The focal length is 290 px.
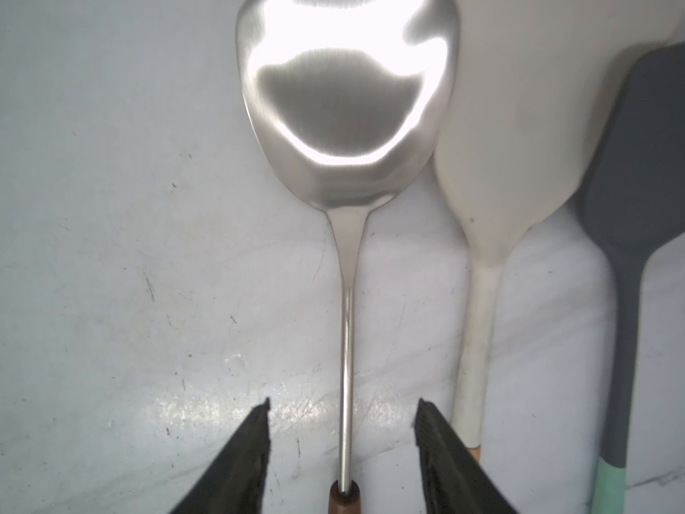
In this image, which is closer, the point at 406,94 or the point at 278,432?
the point at 406,94

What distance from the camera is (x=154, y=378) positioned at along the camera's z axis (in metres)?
0.18

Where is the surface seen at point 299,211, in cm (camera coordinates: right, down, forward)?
(-2.5, -2.4, 16.5)

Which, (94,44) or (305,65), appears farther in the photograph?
(94,44)

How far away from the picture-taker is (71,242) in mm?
167

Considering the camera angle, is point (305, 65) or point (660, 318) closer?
point (305, 65)

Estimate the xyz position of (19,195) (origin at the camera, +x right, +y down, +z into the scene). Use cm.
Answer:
(-18.6, -3.3, 16.4)

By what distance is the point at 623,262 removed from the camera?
0.504 ft

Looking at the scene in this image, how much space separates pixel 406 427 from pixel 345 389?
0.04 metres

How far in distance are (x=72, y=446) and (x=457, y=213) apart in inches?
10.57

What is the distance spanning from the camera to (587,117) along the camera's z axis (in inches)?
5.12

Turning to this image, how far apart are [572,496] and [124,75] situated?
356 millimetres

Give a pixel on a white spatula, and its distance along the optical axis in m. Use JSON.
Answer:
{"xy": [511, 134], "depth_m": 0.136}

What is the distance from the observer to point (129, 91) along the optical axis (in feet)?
0.52

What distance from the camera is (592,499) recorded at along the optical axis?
17.9 centimetres

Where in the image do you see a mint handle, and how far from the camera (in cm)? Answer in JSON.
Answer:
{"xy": [610, 491], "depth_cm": 17.3}

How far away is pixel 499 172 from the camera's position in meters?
0.14

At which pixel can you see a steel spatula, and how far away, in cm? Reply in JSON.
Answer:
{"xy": [349, 111], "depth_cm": 12.9}

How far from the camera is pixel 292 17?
0.11 m

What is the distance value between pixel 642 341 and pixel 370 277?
16.3 centimetres
